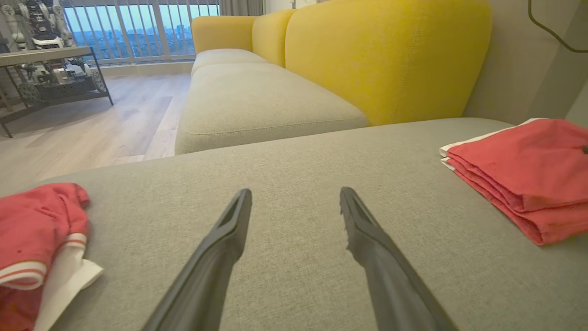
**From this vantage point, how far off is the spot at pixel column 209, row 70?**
46.5 in.

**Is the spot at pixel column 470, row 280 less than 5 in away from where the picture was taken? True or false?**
False.

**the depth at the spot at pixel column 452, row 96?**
26.1 in.

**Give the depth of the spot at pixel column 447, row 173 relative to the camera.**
12.1 in.

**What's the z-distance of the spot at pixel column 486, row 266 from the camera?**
7.5 in.

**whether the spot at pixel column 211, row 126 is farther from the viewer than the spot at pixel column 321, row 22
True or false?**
False.

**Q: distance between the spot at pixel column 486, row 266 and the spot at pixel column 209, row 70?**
50.8 in.

